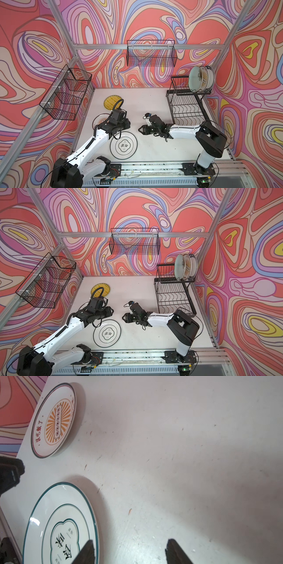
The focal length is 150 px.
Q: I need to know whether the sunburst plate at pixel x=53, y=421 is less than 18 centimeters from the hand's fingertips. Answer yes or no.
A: No
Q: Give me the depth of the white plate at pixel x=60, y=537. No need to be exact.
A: Around 27 centimeters
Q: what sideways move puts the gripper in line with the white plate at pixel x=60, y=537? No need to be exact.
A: 13 centimeters left
